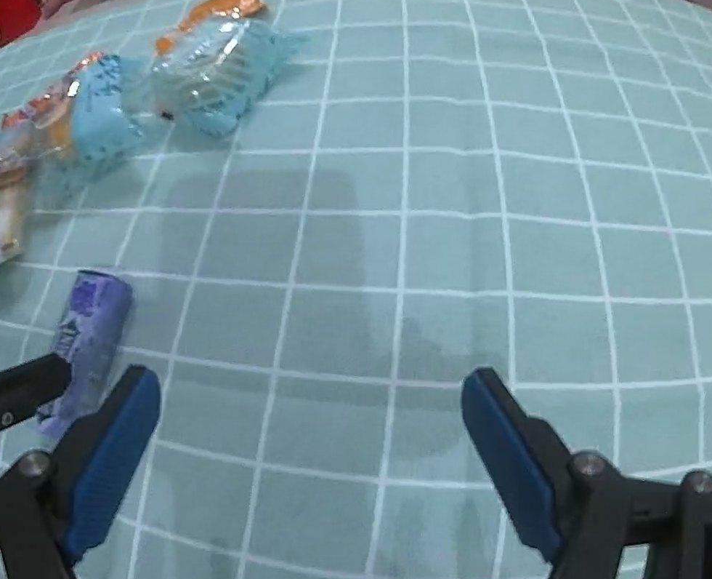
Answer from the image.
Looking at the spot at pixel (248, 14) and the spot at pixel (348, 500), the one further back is the spot at pixel (248, 14).
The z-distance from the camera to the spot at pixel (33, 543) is 5cm.
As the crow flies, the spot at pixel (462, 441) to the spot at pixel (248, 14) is 31cm.
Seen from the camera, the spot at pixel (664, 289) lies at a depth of 17cm.
